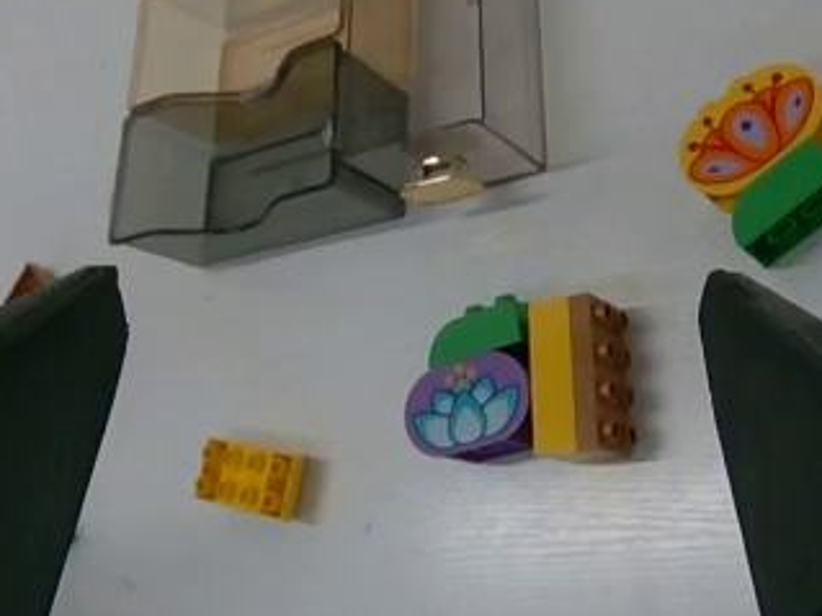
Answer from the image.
### If the yellow brick near (251, 475) were mistakenly moved to exactly where the green brick near (792, 202) is, would it shift to the left or right?
[1] right
[2] left
1

### Between the yellow-brown brick near (581, 375) and the yellow brick near (251, 475), which has the larger pixel column number, counting from the image's left edge: the yellow brick near (251, 475) or the yellow-brown brick near (581, 375)?
[1] the yellow brick
[2] the yellow-brown brick
2

### If one sentence says the yellow-brown brick near (581, 375) is not left of centre and another says the yellow-brown brick near (581, 375) is not right of centre, which sentence is wrong, the second or the first?
[1] the second
[2] the first
1

